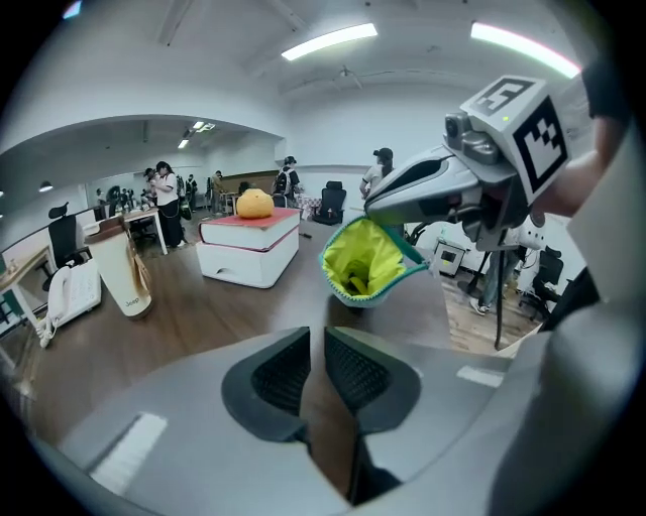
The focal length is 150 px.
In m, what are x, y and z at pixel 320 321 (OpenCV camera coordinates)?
(0.002, 0.114, 0.247)

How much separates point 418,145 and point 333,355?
10.245 ft

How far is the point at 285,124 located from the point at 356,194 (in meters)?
2.375

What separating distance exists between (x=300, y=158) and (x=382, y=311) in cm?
369.6

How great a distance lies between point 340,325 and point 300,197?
10.397ft

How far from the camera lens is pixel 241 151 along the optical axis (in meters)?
3.786

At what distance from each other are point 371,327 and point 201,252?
0.393 meters

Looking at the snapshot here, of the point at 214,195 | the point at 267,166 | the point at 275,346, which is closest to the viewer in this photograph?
the point at 275,346

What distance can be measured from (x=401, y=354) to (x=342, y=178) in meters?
3.279

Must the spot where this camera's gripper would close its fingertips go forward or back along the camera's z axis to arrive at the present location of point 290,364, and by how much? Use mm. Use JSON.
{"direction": "back", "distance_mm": 30}

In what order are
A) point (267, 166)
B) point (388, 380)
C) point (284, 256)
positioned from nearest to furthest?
point (388, 380) → point (284, 256) → point (267, 166)

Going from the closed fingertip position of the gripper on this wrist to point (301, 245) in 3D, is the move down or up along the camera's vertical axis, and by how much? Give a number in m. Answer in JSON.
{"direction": "up", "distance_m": 0.093}

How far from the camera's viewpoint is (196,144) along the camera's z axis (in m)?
3.521

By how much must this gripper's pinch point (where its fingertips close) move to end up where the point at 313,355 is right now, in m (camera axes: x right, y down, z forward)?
(-0.016, 0.085, 0.078)

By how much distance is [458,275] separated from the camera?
2.040 m

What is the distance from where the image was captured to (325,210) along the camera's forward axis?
3.134 meters

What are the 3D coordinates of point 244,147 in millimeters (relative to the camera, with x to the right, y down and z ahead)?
(-2211, -3213, 3675)

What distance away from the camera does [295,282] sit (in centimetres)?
35.2

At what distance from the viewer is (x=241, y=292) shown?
0.297 metres

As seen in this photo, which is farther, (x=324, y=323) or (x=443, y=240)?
(x=443, y=240)

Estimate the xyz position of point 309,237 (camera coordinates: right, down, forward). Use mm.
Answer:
(-45, -81, 669)

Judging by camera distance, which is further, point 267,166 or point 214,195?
point 214,195

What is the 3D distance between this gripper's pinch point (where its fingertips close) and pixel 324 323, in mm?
149

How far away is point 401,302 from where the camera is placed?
298 millimetres

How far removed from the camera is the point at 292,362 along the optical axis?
8.2 centimetres

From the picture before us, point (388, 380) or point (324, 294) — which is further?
point (324, 294)

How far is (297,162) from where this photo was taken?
3171 millimetres
